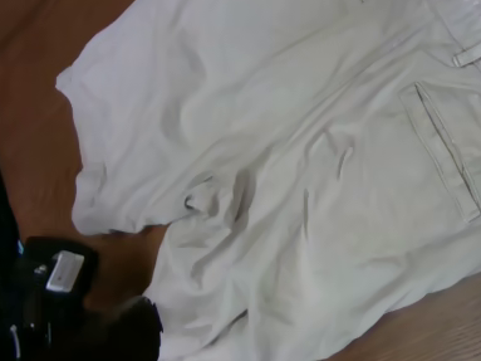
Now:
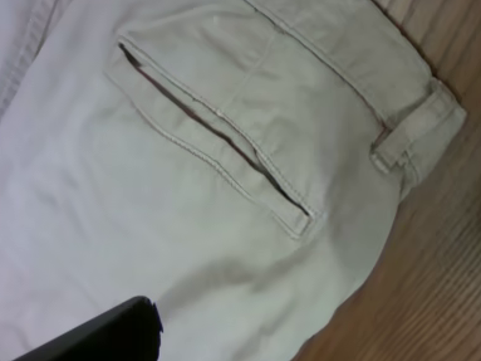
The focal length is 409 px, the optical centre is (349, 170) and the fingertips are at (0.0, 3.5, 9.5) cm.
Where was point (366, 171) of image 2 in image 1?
out of view
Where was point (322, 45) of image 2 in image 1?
out of view
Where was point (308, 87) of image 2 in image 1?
out of view
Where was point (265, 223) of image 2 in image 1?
[450, 207]
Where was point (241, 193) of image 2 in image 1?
[445, 185]
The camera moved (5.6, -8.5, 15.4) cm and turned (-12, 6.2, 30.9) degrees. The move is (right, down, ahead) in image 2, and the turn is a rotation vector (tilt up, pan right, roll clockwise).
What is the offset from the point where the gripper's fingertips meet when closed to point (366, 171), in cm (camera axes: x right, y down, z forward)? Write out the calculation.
In image 1: out of view, so can't triangulate
Depth ≈ 22.5 cm
Right of the camera = (x - centre x) * depth / focal length = (366 - 349) * 22.5 / 409 = 0.9 cm
Down from the camera = (y - centre y) * depth / focal length = (171 - 170) * 22.5 / 409 = 0.1 cm
Offset = (right, down, depth) - fingertips = (0.9, 0.1, 22.5) - (0.0, 3.5, 9.5) = (0.9, -3.4, 13.0) cm
Between the fingers? no
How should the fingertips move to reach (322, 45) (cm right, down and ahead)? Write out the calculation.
In image 1: out of view, so can't triangulate
Depth ≈ 20.9 cm
Right of the camera = (x - centre x) * depth / focal length = (322 - 349) * 20.9 / 409 = -1.4 cm
Down from the camera = (y - centre y) * depth / focal length = (45 - 170) * 20.9 / 409 = -6.4 cm
Offset = (right, down, depth) - fingertips = (-1.4, -6.4, 20.9) - (0.0, 3.5, 9.5) = (-1.4, -9.9, 11.4) cm
Between the fingers? no
